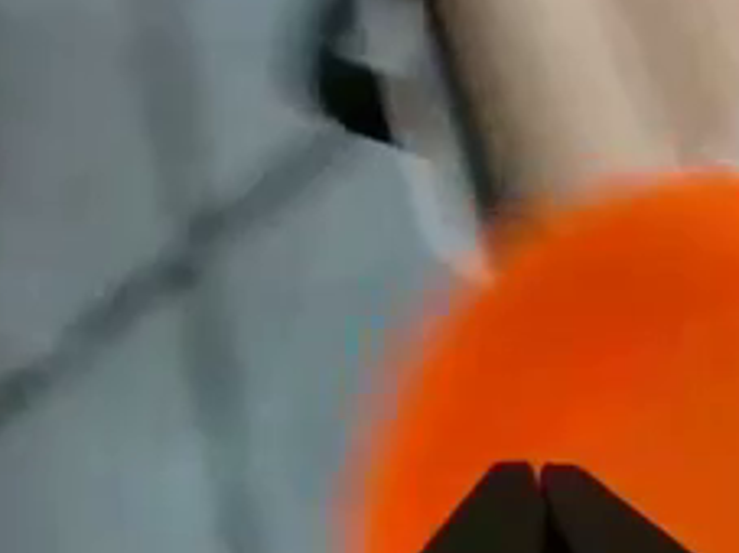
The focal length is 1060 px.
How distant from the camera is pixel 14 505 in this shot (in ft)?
8.48

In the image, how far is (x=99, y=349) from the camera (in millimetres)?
2401

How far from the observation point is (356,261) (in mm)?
1819

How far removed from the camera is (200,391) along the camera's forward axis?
2096mm

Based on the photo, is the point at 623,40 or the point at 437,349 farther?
the point at 623,40

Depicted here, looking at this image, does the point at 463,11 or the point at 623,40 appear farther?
the point at 463,11

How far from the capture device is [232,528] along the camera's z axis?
196.1 centimetres

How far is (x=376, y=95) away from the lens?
501mm

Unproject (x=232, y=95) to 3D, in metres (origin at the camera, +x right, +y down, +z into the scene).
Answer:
(-0.268, -0.359, 2.169)

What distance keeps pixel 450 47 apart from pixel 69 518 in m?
2.14

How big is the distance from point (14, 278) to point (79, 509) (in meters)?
0.69

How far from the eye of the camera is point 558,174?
0.42 m

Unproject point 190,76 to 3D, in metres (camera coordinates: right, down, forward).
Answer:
(-0.371, -0.419, 2.291)

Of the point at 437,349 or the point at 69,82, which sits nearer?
the point at 437,349

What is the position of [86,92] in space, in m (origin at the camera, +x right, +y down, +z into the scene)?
(-0.670, -0.436, 2.616)

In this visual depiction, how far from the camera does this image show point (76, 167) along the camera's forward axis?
2592 millimetres

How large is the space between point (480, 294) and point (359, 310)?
5.352 ft

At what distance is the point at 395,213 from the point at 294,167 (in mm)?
302

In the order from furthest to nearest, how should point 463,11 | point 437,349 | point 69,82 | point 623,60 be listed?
point 69,82 > point 463,11 > point 623,60 > point 437,349

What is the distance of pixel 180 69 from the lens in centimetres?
232.7

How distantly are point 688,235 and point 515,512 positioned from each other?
0.242 feet

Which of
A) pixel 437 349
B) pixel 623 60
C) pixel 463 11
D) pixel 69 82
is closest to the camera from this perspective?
pixel 437 349

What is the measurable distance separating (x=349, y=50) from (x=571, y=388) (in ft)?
1.19
